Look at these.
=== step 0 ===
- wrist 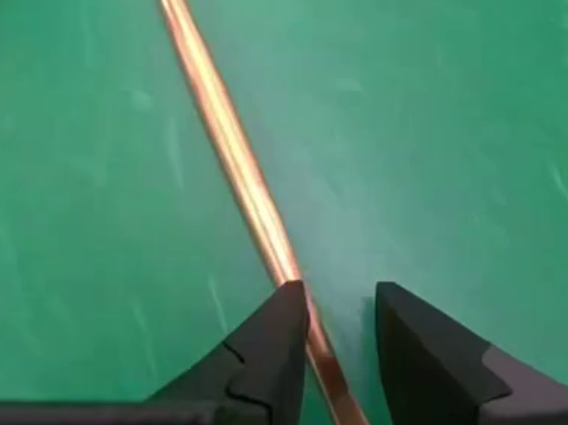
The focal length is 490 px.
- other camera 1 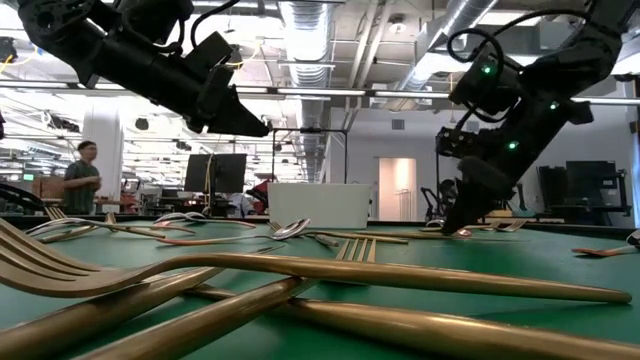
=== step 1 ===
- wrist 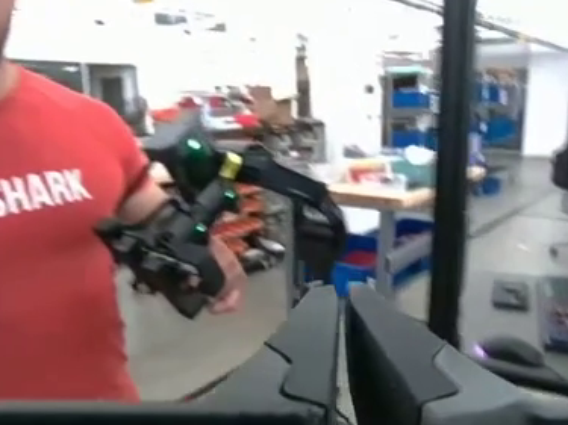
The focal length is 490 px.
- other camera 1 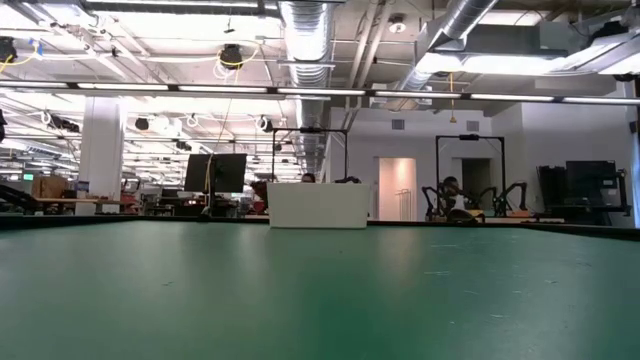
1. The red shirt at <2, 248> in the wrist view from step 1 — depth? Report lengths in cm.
Approximately 55.5 centimetres.
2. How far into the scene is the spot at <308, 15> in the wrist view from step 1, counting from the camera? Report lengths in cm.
It's roughly 461.9 centimetres from the lens.
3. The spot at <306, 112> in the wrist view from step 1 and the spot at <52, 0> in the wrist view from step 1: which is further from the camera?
That would be the spot at <306, 112> in the wrist view from step 1.
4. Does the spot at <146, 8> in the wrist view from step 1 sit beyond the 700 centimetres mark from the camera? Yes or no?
No.
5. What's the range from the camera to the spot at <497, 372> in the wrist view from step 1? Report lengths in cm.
It's 99.4 centimetres away.
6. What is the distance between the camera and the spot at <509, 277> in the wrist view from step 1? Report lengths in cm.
Estimated at 145.4 centimetres.
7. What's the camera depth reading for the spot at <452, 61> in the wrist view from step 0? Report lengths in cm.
Close to 12.3 centimetres.
